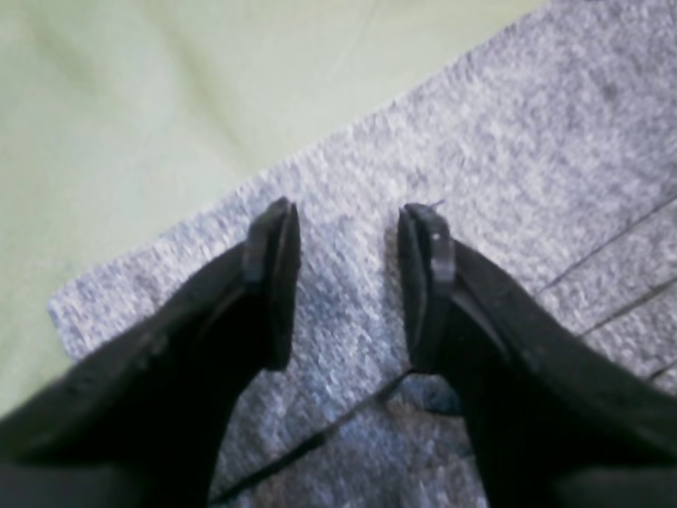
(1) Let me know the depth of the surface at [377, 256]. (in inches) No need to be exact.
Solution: It's 5 inches away.
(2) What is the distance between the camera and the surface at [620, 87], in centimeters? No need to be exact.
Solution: Looks like 15 centimeters.
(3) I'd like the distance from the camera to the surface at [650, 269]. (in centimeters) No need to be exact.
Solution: I'd say 13 centimeters.
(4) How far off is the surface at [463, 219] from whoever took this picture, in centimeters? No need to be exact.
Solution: Looks like 14 centimeters.
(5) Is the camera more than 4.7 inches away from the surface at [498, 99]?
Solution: Yes
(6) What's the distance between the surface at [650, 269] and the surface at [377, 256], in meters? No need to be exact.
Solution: Around 0.10 meters, point to point.
